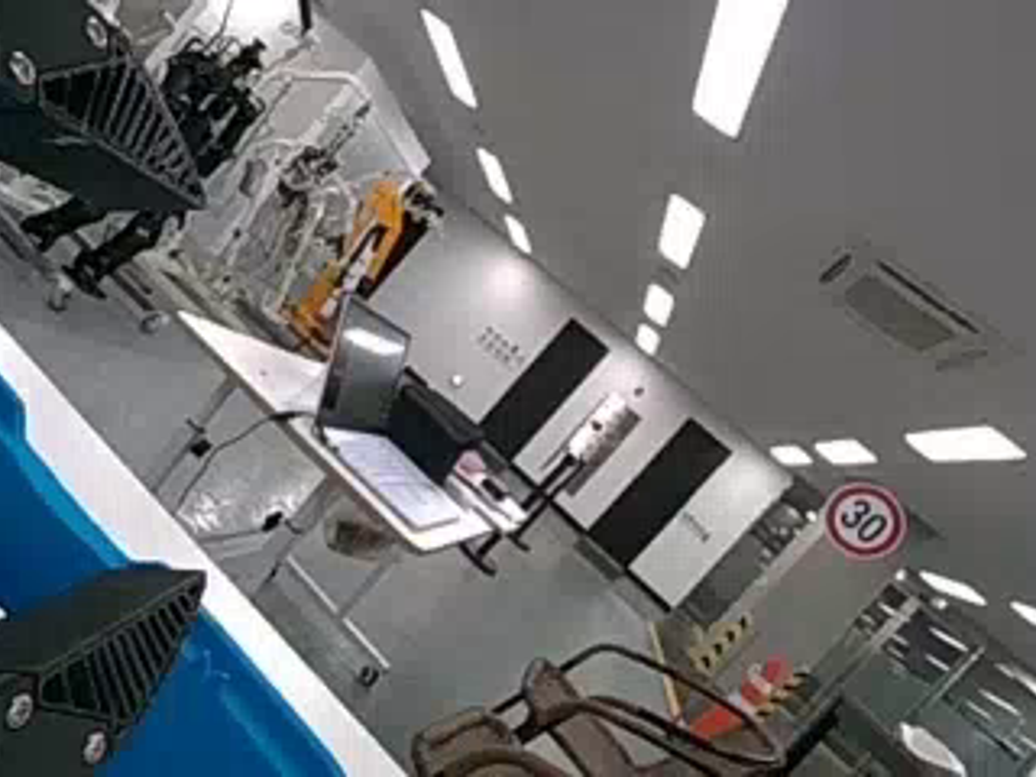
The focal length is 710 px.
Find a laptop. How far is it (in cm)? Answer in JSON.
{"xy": [370, 354], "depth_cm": 131.8}
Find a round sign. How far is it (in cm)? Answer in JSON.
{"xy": [866, 516], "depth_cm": 429.6}
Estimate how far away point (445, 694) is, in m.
2.52
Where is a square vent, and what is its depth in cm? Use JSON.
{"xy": [888, 299], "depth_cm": 377.1}
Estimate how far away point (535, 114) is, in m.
5.32
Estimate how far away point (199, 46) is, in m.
3.06
